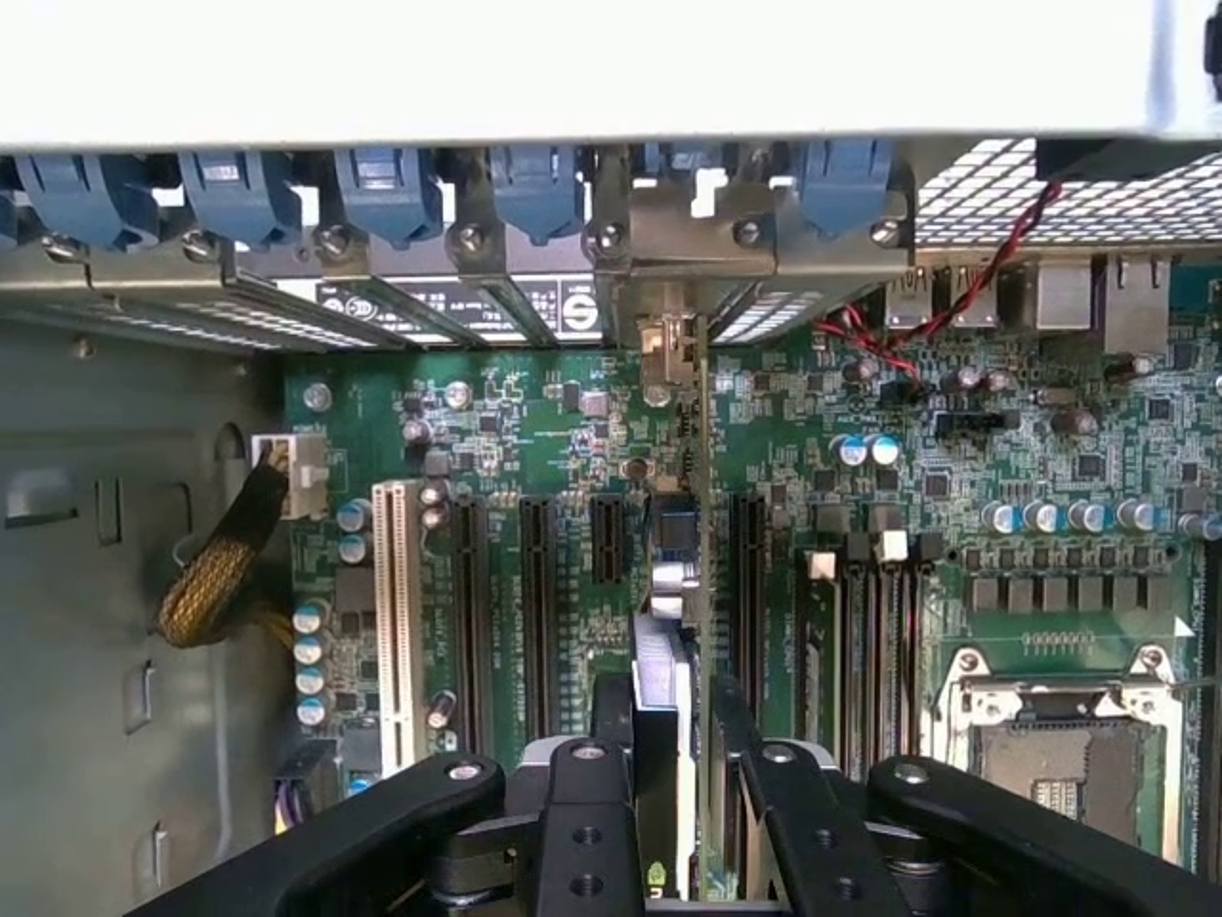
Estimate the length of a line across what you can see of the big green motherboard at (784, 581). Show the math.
Physical size ≈ 27.3 cm
Edge pixels: (298, 599), (1204, 566)
Size in pixels = √((1204 − 298)² + (599 − 566)²) = 907 px
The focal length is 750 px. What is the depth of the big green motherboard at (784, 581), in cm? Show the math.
Distance = focal length × physical size / size in pixels = 750 × 27.3 / 907 = 22.6 cm
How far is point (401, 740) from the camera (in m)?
0.214
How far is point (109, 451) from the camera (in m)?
0.157
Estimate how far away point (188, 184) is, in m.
0.097
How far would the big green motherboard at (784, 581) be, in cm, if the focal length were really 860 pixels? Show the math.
Distance = focal length × physical size / size in pixels = 860 × 27.3 / 907 = 25.9 cm
